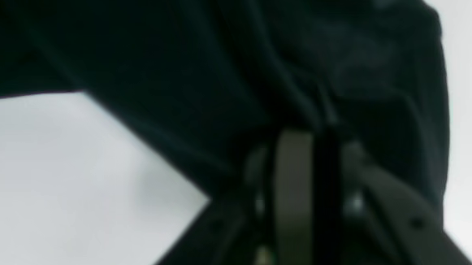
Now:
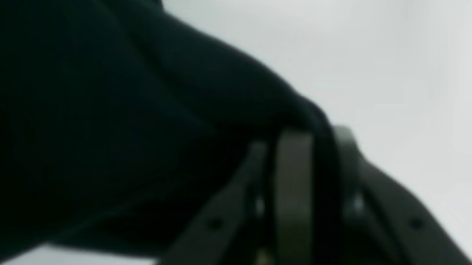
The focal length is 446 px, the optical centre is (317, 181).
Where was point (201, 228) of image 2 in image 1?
on the gripper
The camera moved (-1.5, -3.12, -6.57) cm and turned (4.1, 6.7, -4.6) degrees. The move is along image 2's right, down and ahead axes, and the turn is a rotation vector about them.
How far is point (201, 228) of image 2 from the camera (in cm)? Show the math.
Same point in image 1: it moves with the camera, so can't triangulate
Depth: about 8.4 cm
